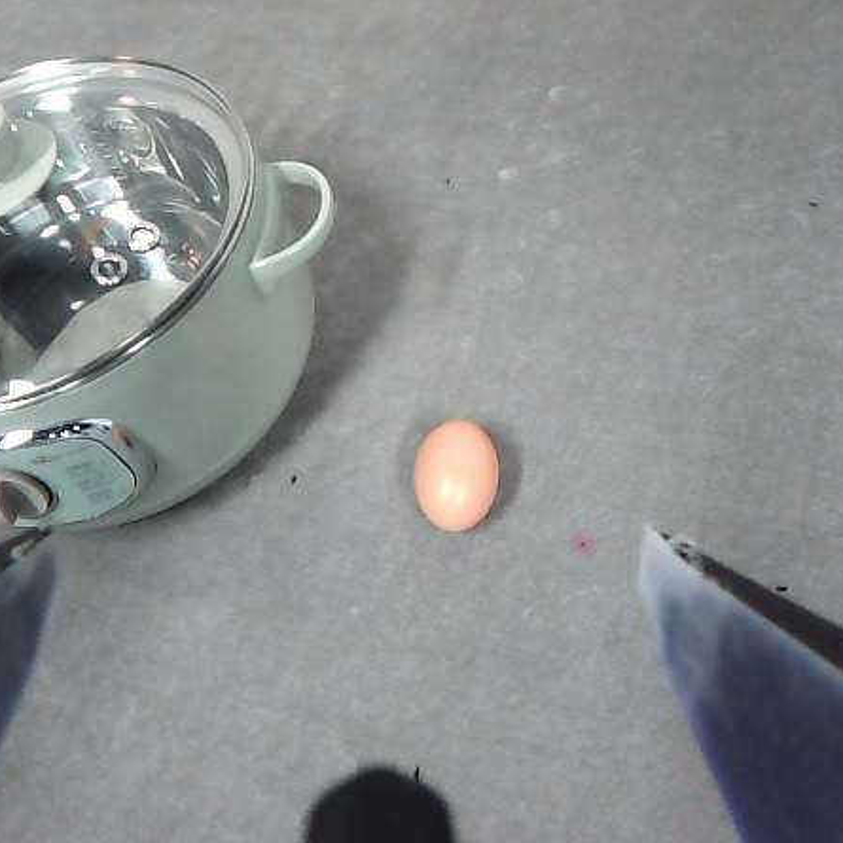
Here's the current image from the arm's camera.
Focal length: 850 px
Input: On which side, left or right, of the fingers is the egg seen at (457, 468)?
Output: right
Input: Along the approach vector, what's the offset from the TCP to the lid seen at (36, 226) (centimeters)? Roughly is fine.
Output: 38
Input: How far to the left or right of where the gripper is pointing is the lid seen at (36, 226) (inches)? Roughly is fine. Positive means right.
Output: -8
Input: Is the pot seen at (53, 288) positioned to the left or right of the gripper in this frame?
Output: left
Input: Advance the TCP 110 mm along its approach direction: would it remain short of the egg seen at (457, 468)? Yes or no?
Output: Yes.
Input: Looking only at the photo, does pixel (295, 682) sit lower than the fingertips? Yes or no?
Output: Yes.
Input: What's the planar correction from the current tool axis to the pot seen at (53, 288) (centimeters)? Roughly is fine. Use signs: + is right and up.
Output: (-19, -6)
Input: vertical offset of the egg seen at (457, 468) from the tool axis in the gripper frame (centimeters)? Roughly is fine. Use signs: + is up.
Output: -12
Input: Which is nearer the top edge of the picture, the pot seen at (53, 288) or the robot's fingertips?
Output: The pot seen at (53, 288).
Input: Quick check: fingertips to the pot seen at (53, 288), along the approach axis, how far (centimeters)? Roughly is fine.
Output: 40
